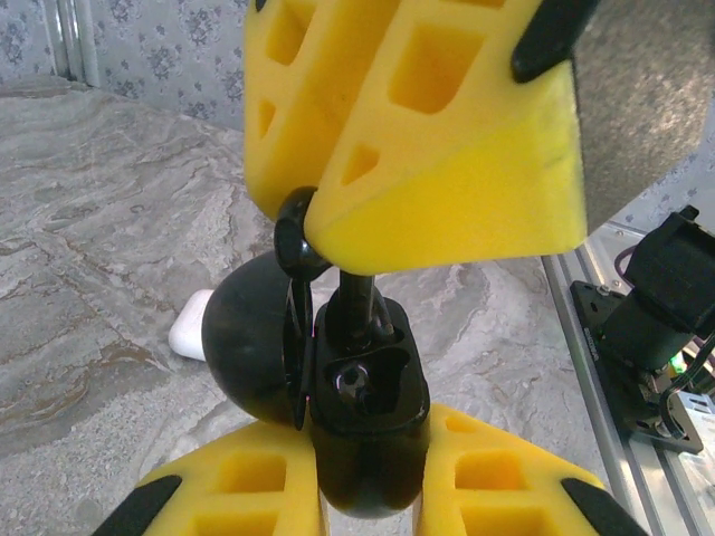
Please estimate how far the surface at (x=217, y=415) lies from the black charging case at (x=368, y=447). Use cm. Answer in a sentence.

From the surface at (x=217, y=415) to the black charging case at (x=368, y=447) it is 24.5 centimeters.

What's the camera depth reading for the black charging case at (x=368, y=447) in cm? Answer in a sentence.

The black charging case at (x=368, y=447) lies at roughly 6.5 centimeters from the camera.

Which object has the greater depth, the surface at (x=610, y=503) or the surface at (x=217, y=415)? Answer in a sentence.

Looking at the surface at (x=610, y=503) and the surface at (x=217, y=415), the one further back is the surface at (x=217, y=415).

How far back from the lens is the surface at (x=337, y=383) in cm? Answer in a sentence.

The camera depth at the surface at (x=337, y=383) is 7.4 centimeters.

